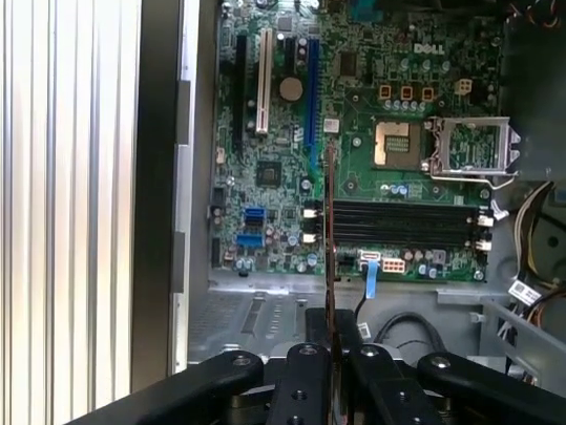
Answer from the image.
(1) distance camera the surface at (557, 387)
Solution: Depth: 10.1 in.
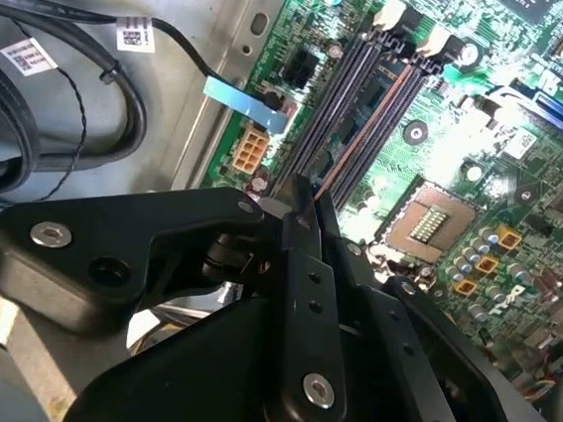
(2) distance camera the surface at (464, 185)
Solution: Depth: 7.8 in.
